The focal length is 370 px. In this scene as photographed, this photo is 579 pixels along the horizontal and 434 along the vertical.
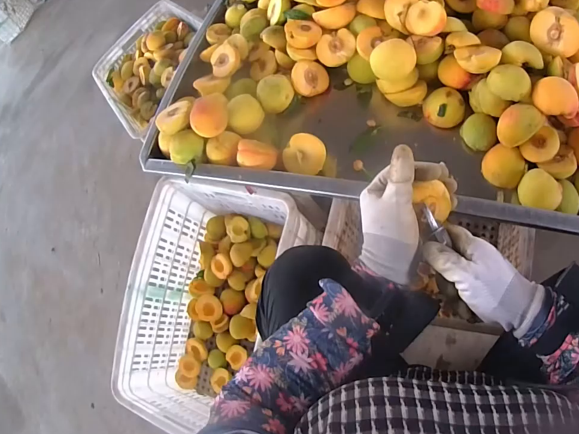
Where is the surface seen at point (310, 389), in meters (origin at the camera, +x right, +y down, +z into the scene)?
(0.014, 0.167, 0.333)

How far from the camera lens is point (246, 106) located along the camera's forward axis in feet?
1.829

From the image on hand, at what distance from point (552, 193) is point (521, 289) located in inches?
6.97

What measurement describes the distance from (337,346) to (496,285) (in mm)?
162

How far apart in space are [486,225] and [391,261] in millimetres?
574

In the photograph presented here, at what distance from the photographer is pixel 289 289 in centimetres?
47.4

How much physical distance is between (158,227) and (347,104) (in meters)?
0.505

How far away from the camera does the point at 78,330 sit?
111.4 centimetres

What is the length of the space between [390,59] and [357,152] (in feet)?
0.480

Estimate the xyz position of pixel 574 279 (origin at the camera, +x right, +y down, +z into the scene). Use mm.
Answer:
(249, 56, 253)

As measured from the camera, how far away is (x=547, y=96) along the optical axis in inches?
14.35

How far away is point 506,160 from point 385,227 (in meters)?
0.230

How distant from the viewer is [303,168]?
51.9cm

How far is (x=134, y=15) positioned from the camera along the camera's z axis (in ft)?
5.528

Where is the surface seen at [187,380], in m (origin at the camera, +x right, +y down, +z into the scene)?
(-0.286, 0.413, 0.877)

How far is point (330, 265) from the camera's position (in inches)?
19.37

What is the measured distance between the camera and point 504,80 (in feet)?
1.284

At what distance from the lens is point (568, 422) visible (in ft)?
0.636
